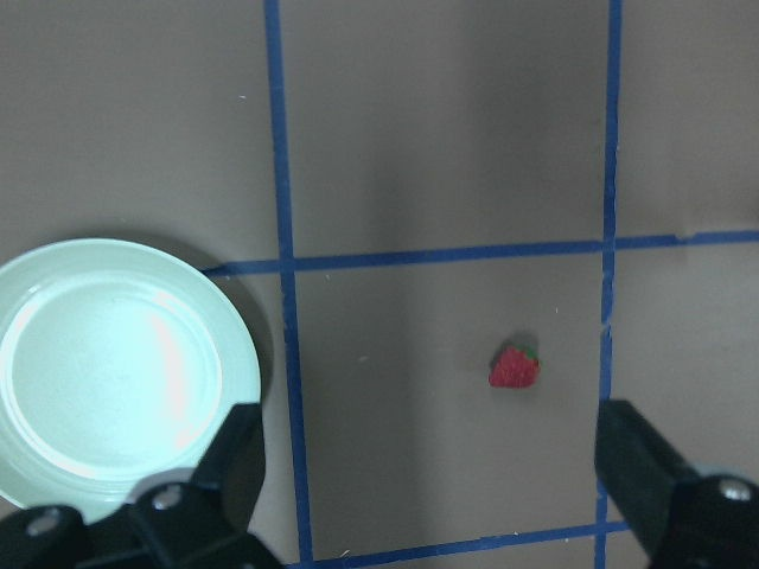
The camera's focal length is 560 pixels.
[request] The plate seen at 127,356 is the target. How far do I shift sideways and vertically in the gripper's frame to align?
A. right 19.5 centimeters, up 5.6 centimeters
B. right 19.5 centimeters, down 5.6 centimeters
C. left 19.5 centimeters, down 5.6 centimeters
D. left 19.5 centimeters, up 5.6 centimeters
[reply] C
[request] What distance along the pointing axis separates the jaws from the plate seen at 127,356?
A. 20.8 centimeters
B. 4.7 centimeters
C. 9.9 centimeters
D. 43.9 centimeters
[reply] A
